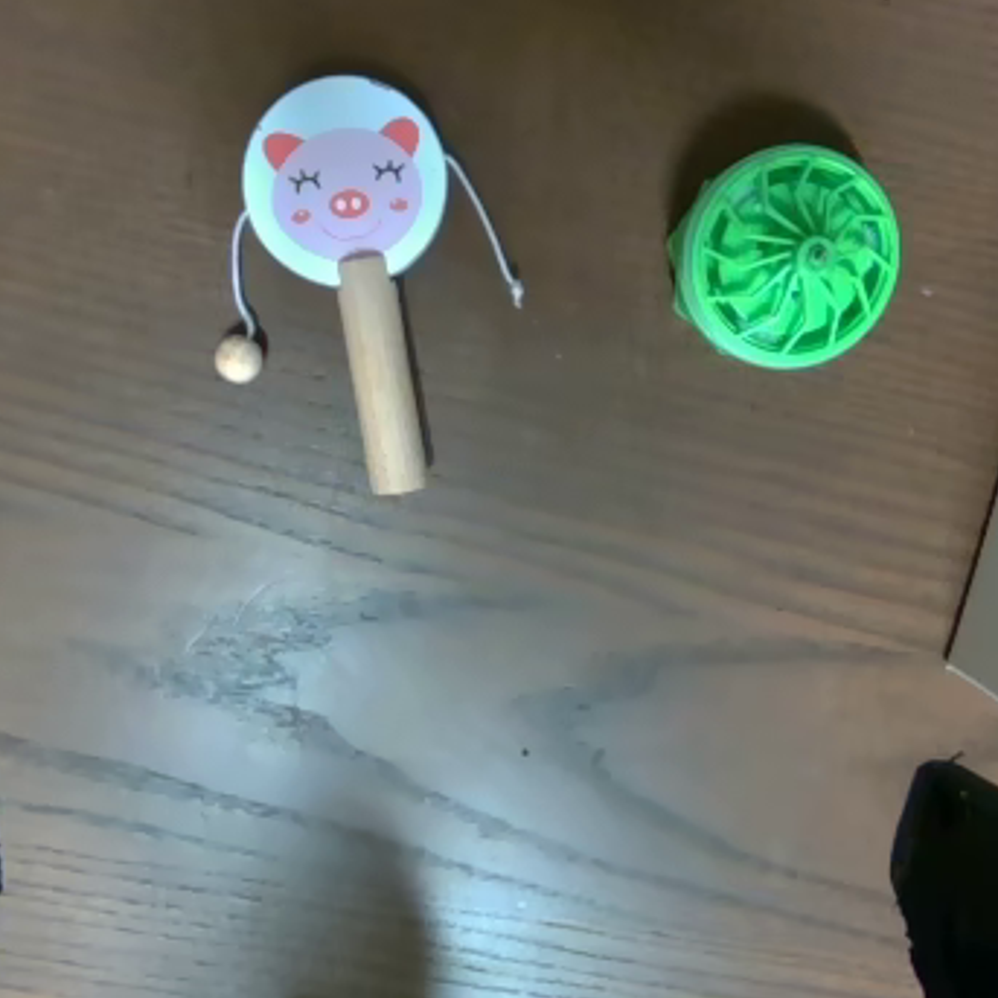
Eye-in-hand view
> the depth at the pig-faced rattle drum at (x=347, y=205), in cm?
roughly 23.0 centimetres
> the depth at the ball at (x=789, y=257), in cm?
roughly 21.7 centimetres
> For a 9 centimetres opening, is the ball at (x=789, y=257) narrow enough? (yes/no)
yes
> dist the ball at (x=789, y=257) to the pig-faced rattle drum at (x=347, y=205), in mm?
roughly 105 millimetres
